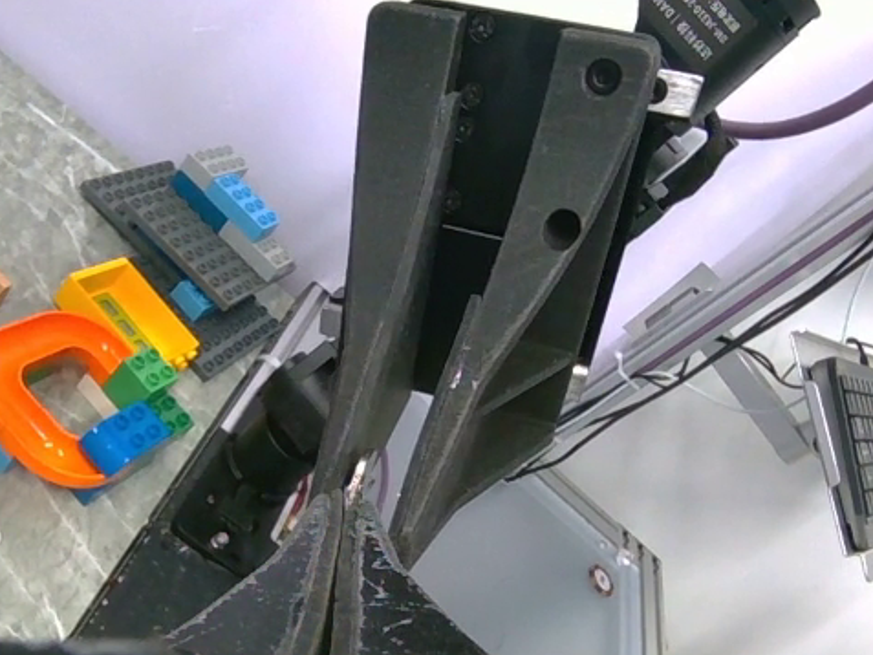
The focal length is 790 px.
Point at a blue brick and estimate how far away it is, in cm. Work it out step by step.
Location: (244, 209)
Endpoints: (215, 181), (269, 234)
Size in pixels = √((269 - 215)² + (234 - 181)²) = 76 px
True size ≈ 6.7 cm
Depth = focal length · true size / size in pixels = 790 · 6.7 / 76 = 69.6 cm
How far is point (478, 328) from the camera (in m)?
0.168
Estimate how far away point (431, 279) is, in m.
0.191
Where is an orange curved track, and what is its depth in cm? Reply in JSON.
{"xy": [50, 337], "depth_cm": 55.8}
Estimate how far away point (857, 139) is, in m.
0.710
